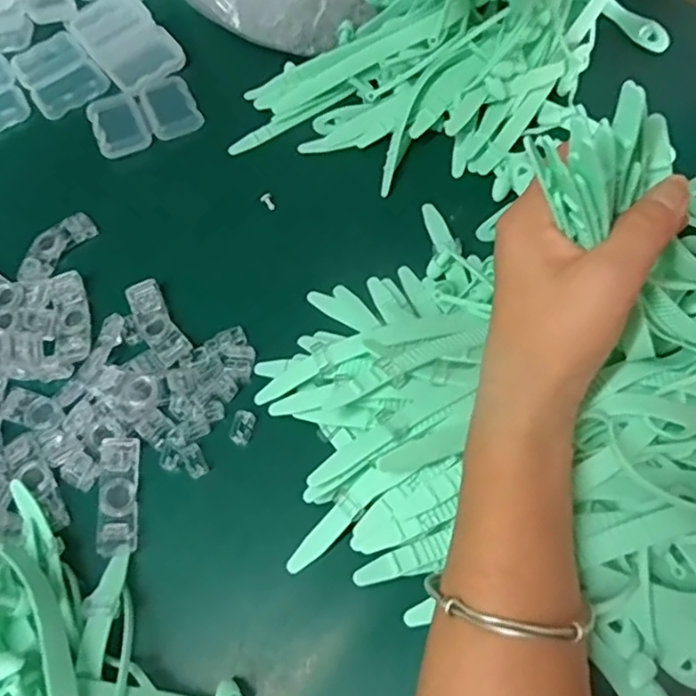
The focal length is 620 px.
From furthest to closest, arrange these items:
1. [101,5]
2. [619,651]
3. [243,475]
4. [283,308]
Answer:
[101,5], [283,308], [243,475], [619,651]

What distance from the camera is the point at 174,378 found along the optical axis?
0.349 metres

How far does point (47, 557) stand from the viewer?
0.305 m

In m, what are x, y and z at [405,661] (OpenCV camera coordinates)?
(0.026, 0.144, 0.283)

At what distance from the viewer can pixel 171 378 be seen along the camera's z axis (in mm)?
349

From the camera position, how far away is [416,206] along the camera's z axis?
0.398 meters

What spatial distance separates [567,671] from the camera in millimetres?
227

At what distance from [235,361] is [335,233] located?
10.8 cm

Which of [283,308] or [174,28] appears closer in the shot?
[283,308]

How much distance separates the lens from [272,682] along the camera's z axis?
0.946 ft

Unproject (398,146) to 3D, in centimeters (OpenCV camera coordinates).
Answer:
(3.3, -13.2, 40.4)

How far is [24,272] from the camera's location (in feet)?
1.297

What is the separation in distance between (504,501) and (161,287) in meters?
0.249

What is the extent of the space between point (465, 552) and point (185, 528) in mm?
156

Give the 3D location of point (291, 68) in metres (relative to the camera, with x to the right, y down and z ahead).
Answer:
(-0.041, -0.200, 0.441)

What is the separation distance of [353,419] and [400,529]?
0.060 m

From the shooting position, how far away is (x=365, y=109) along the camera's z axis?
424 millimetres

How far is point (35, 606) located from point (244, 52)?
41.0cm

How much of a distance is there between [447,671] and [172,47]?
46.1 centimetres

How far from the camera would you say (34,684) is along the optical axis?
0.259 metres

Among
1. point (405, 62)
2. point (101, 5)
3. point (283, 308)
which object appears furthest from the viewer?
point (101, 5)

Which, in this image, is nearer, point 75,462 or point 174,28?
point 75,462

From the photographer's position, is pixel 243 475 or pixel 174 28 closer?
pixel 243 475
